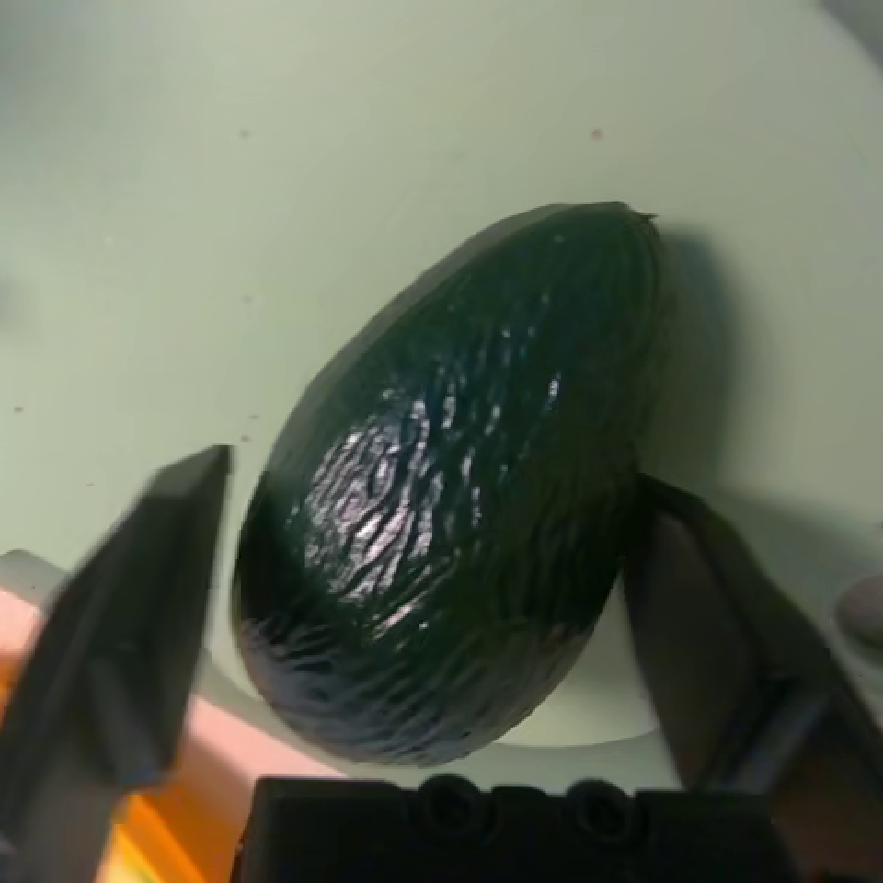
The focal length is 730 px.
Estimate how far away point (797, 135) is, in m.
0.09
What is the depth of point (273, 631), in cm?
9.6
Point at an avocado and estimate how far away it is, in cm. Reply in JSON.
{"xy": [438, 523], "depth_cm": 8.4}
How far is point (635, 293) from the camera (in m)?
0.09
